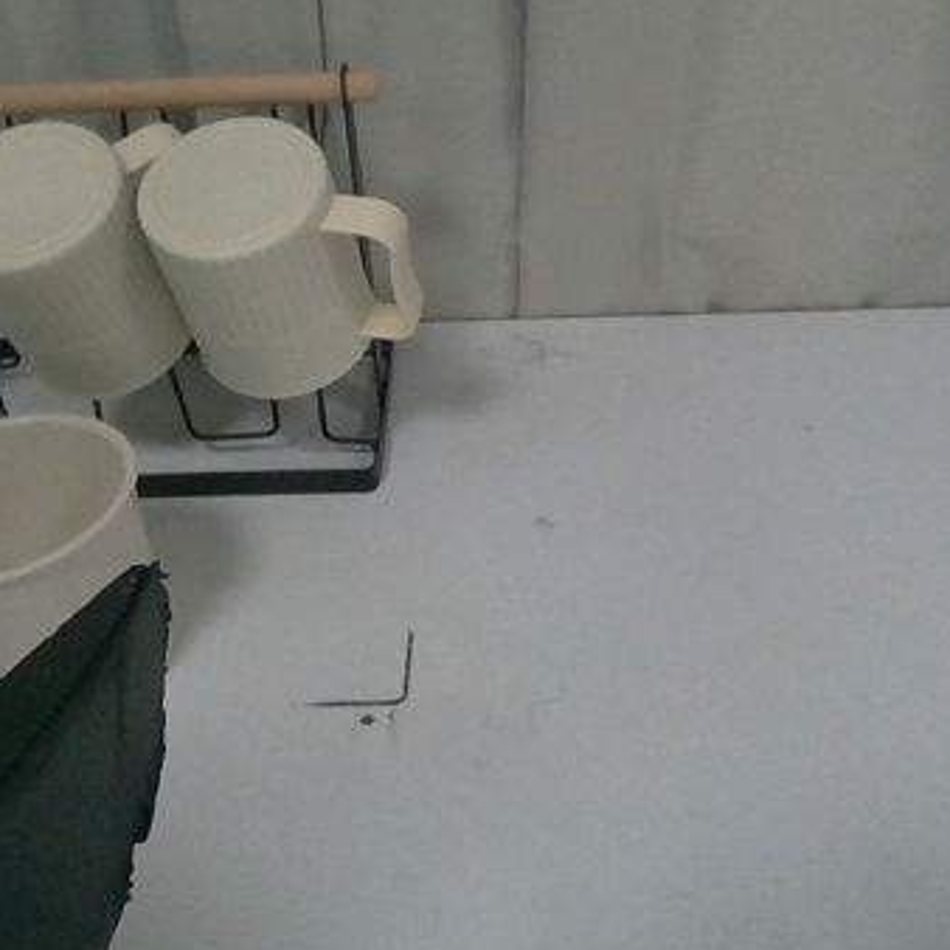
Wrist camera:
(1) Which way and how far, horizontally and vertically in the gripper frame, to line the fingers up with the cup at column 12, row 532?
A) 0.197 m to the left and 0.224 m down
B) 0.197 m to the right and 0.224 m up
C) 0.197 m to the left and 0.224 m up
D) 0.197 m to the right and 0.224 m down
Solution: A
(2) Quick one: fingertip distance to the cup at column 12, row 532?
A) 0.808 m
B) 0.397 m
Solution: B
